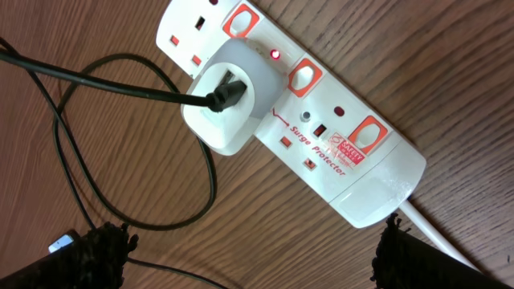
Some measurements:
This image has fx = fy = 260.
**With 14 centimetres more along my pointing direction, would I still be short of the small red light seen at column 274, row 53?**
no

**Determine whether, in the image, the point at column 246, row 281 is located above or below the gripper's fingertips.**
below

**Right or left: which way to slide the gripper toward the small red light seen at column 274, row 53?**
right

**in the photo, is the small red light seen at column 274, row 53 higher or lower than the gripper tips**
higher

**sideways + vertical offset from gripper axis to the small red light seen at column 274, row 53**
right: 1.2 centimetres, up: 5.4 centimetres

